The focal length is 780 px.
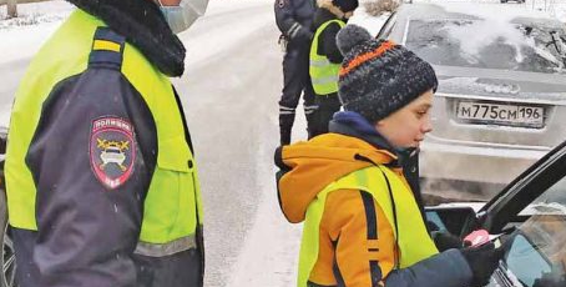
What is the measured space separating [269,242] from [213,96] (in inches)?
263

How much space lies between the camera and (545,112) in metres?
5.63

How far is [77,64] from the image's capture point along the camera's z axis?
1.47 metres

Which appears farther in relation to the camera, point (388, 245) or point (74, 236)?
point (388, 245)

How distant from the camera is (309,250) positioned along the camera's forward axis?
80.1 inches

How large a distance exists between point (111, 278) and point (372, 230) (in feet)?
2.28

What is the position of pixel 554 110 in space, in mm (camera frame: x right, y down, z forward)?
(1924, -235, 5606)

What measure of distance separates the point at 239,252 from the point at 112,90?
12.6ft

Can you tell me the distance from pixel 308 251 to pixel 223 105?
917 centimetres

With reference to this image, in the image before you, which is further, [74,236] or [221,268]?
[221,268]

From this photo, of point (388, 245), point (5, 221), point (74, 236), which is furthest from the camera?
point (5, 221)

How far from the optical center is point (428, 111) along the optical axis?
2.17 meters

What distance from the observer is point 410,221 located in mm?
1952

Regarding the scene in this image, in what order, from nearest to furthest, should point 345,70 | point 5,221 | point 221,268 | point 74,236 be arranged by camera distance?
1. point 74,236
2. point 345,70
3. point 5,221
4. point 221,268

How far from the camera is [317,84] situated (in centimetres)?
684

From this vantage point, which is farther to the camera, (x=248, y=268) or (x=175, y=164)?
(x=248, y=268)

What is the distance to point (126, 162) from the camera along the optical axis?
1.40 meters

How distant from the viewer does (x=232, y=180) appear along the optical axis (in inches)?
278

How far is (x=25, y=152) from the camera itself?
154 cm

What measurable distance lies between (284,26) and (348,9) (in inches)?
30.8

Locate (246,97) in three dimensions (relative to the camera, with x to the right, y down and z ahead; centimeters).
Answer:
(-56, -69, 1186)

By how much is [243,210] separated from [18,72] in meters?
8.93

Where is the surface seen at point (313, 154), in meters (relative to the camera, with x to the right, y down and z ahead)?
(0.08, 0.03, 2.01)
